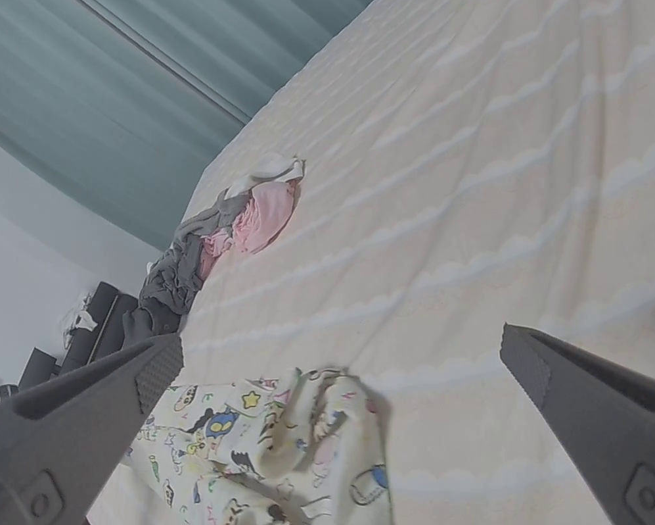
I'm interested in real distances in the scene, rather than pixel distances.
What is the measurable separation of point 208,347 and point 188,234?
0.978 feet

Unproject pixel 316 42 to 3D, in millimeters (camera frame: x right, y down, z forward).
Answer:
(-52, -926, 1246)

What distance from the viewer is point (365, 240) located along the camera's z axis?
388 millimetres

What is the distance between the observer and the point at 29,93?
148.7cm

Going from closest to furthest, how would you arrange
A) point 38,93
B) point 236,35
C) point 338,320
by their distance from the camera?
point 338,320 → point 236,35 → point 38,93

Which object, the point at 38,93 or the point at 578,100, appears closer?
the point at 578,100

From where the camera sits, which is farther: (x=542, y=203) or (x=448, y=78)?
(x=448, y=78)

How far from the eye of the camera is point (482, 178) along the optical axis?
28.5 cm

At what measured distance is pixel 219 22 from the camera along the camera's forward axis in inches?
46.50

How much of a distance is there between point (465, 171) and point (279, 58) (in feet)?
4.42

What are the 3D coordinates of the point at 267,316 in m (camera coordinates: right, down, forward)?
(-0.083, 0.076, 0.485)

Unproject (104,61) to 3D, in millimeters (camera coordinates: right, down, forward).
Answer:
(-1165, -947, 1333)

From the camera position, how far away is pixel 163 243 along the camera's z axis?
2587 mm

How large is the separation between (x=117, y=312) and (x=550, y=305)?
271.5cm

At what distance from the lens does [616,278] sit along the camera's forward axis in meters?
0.17

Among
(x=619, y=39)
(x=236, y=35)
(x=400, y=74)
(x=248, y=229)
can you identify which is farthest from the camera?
(x=236, y=35)

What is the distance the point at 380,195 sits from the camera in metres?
0.40

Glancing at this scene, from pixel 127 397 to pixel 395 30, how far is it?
2.519 ft

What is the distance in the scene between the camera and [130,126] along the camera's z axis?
1.67 m

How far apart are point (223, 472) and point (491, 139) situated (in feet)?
1.44

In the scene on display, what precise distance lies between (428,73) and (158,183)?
2059 mm

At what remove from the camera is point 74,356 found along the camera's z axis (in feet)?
6.61

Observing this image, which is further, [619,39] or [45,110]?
[45,110]
